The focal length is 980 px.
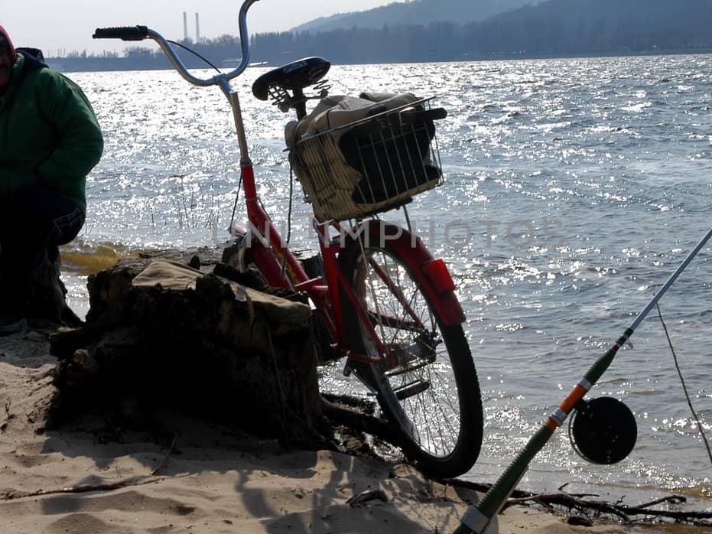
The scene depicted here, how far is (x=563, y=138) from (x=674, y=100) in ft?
44.6

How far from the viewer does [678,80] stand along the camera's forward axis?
51083mm

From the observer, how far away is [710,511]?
374 cm

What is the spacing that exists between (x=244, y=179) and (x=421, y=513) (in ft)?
5.79

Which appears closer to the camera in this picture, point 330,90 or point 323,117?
point 323,117

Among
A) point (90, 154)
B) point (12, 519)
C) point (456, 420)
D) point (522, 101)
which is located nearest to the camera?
point (12, 519)

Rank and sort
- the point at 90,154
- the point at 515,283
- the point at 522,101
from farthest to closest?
the point at 522,101, the point at 515,283, the point at 90,154

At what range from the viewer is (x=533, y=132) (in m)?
26.5

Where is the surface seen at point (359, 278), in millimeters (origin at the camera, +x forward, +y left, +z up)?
(4026, -13, -48)

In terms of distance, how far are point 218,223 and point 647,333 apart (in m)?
7.26

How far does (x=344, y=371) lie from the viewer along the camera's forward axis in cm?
420

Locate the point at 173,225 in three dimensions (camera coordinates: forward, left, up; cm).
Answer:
(1278, 236, 54)

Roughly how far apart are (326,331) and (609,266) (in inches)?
209

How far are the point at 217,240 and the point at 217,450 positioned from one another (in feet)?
25.2

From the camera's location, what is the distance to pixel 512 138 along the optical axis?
2517cm

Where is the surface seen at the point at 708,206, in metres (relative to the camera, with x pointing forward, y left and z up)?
(12.57, -4.56, 0.79)

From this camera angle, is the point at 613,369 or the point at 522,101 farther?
the point at 522,101

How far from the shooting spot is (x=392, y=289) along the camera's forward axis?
398cm

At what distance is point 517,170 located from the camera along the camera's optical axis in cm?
1824

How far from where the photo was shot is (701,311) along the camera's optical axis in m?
7.09

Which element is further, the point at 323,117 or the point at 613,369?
the point at 613,369

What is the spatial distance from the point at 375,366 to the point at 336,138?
108cm

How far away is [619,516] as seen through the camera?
372 cm
